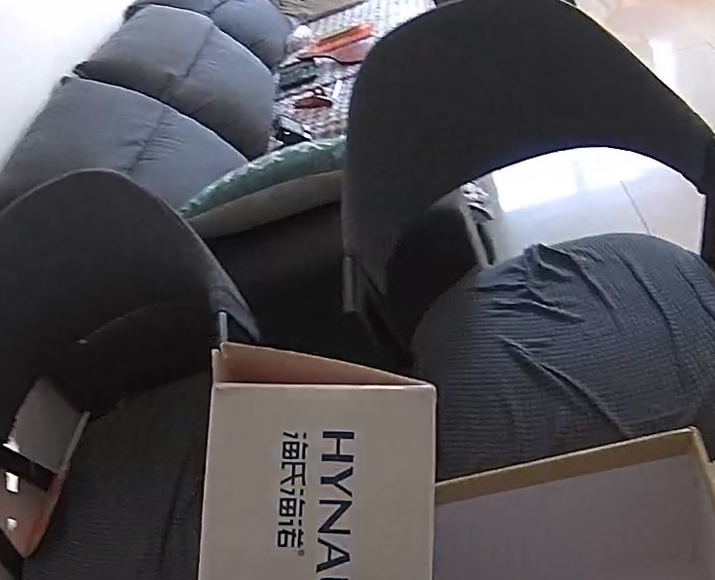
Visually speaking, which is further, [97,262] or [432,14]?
[97,262]

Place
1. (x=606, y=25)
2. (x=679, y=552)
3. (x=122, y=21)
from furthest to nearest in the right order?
1. (x=606, y=25)
2. (x=122, y=21)
3. (x=679, y=552)

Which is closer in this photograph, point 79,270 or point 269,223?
point 79,270

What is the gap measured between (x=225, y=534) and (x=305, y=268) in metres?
1.006

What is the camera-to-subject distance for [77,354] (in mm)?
1204

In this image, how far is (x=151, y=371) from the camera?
1.213 m

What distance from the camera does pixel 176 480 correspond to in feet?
3.334

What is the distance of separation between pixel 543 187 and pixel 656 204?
0.317 metres

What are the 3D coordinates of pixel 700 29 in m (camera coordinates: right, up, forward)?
(1.325, 1.090, 2.524)

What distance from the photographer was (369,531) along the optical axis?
115 mm

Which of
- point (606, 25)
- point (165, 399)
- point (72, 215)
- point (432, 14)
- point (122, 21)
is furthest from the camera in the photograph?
point (606, 25)

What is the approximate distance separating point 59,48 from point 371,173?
1186 mm

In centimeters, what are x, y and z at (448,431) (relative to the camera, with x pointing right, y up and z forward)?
(11.5, -17.5, 89.7)

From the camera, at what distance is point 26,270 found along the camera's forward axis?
1.050 meters

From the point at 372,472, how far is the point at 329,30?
99.56 inches

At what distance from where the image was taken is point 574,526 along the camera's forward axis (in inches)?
13.42

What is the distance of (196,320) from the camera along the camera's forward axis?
1155 millimetres

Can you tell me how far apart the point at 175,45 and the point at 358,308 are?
1413 millimetres

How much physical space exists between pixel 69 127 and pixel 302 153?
0.579 meters

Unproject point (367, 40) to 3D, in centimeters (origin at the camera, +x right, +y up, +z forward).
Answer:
(4.1, 81.1, 226.0)

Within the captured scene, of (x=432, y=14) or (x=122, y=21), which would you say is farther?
(x=122, y=21)

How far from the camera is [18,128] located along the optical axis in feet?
4.790

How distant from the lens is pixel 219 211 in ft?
3.790
